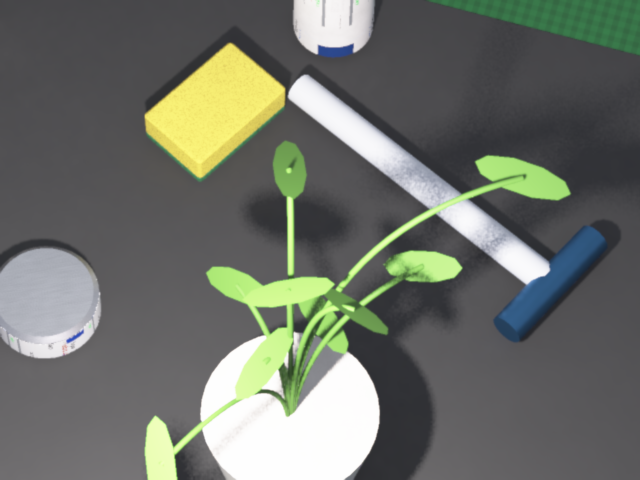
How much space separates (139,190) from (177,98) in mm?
81

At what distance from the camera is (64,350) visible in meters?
2.052

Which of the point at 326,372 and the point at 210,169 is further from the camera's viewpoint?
the point at 210,169

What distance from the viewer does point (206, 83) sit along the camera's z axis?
7.029 ft

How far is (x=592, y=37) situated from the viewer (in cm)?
325.6

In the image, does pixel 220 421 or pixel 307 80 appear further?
pixel 307 80

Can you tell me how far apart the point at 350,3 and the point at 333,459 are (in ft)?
1.349

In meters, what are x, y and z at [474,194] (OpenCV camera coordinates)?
(0.099, -0.029, 1.691)

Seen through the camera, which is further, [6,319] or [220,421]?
[6,319]

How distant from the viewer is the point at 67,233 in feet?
6.935

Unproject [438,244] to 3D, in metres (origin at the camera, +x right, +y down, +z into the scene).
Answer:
(0.095, 0.004, 2.115)

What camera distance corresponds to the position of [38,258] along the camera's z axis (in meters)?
2.064

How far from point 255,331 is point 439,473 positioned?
186 mm

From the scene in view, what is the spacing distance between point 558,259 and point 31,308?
41.6 centimetres

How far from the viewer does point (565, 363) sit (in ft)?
6.785

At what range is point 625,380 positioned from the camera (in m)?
2.062

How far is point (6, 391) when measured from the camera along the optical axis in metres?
2.049
